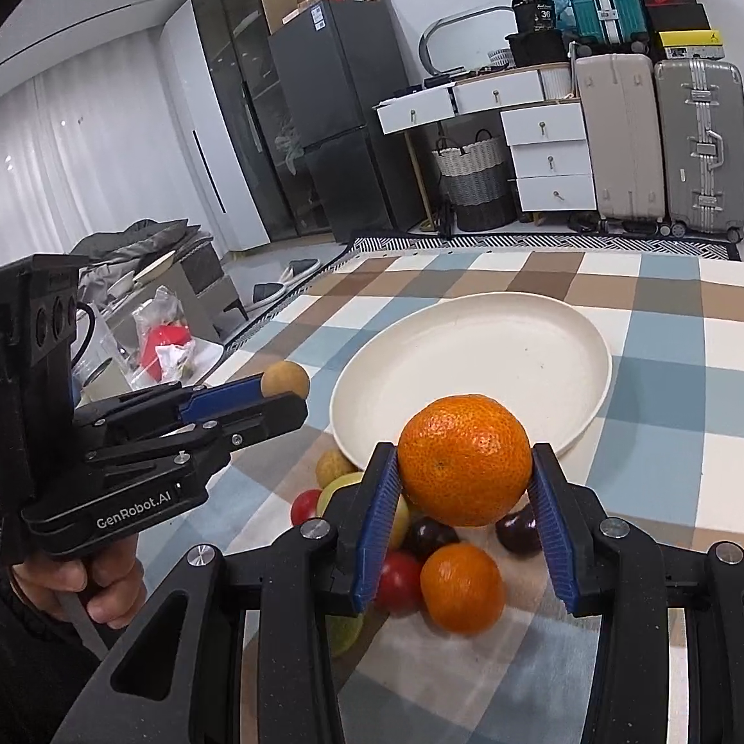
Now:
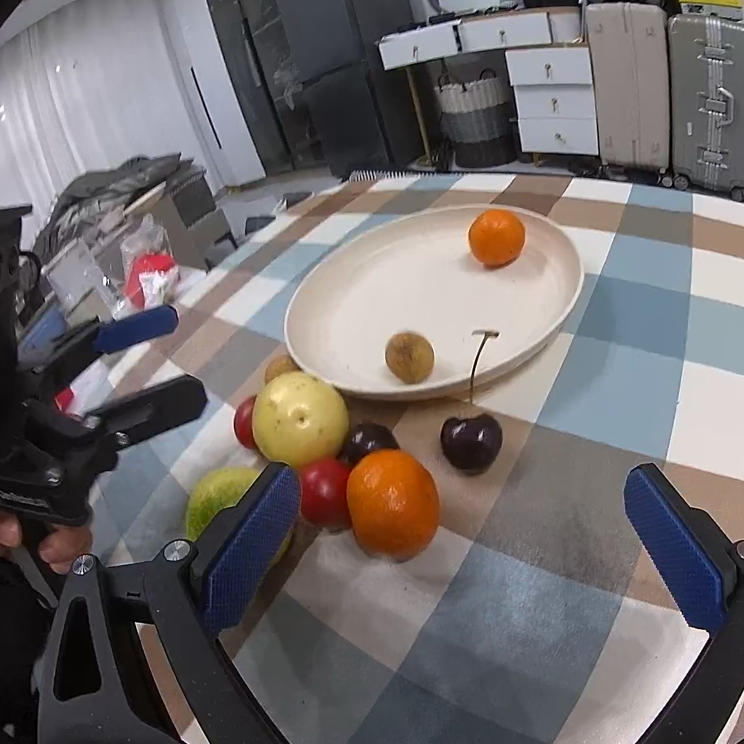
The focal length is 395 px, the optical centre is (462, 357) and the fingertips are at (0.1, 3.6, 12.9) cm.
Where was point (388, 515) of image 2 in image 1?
[464, 599]
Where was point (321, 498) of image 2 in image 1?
[394, 587]
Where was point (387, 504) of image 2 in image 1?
[462, 590]
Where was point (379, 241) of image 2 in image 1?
[411, 329]
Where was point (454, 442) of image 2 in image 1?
[508, 532]
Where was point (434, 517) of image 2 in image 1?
[500, 597]
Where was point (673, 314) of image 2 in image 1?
[692, 388]
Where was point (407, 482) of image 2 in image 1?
[477, 570]
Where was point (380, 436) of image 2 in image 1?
[443, 530]
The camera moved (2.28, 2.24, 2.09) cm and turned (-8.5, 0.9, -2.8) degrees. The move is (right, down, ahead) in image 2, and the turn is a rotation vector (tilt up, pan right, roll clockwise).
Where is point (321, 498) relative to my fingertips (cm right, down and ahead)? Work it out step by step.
In image 1: (394, 587)
Lens distortion: noticeable, but triangulation still works here
Corrected for the turn = (394, 587) rotated by (8.5, -0.9, 2.8) degrees = (383, 511)
Disparity in x = 383 - 321 = 62 px
Pixels from centre = 383 - 462 = -79 px
Depth = (focal length * move right - pixels from centre * move ahead) / disparity = (395 * 2.28 - (-79) * 2.09) / 62 = (900.6 - (-165.11)) / 62 = 1065.71 / 62 = 17.2 cm
Right of the camera ≈ -6.8 cm
Down from the camera ≈ 6.8 cm
Offset = (right, down, depth) - fingertips = (-6.8, 6.8, 17.2) - (0.1, 3.6, 12.9) = (-6.9, 3.2, 4.3) cm
Would the fingertips close on that exact spot? no
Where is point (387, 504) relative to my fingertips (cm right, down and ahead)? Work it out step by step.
In image 1: (462, 590)
Lens distortion: noticeable, but triangulation still works here
Corrected for the turn = (462, 590) rotated by (8.5, -0.9, 2.8) degrees = (447, 517)
Disparity in x = 447 - 387 = 60 px
Pixels from centre = 447 - 462 = -15 px
Depth = (focal length * move right - pixels from centre * move ahead) / disparity = (395 * 2.28 - (-15) * 2.09) / 60 = (900.6 - (-31.35)) / 60 = 931.95 / 60 = 15.5 cm
Right of the camera ≈ -3.2 cm
Down from the camera ≈ 6.1 cm
Offset = (right, down, depth) - fingertips = (-3.2, 6.1, 15.5) - (0.1, 3.6, 12.9) = (-3.3, 2.5, 2.6) cm
Would the fingertips close on that exact spot? no
